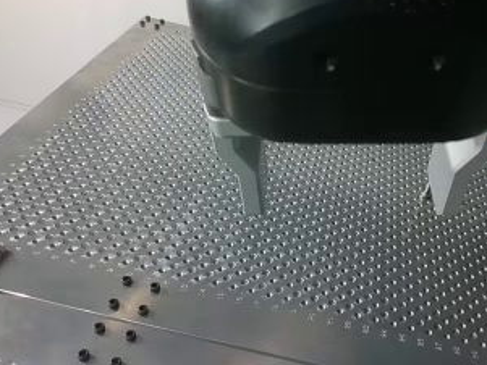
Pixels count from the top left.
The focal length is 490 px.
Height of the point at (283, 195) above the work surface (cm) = 0.0
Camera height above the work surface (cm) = 42.9
